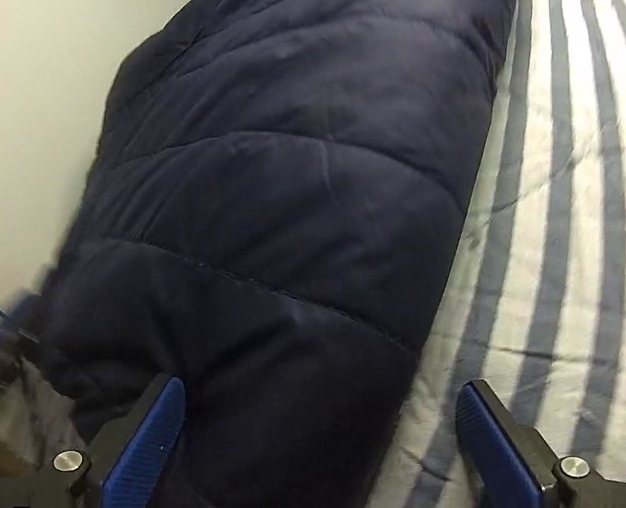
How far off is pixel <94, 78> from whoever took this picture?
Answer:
Around 0.403 m
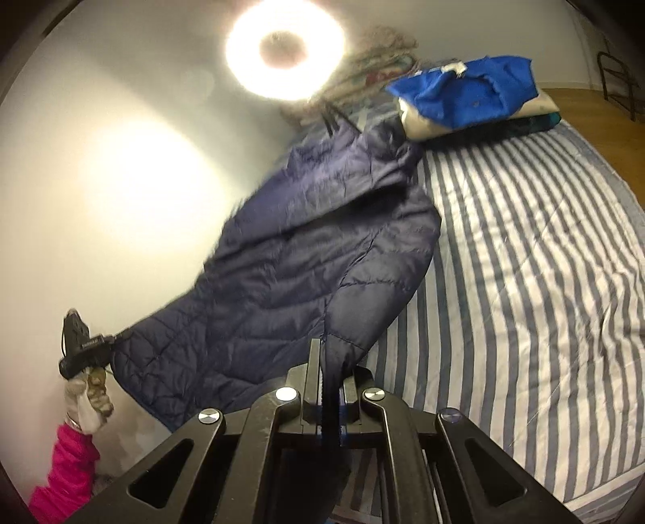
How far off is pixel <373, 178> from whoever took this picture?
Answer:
Around 0.389 m
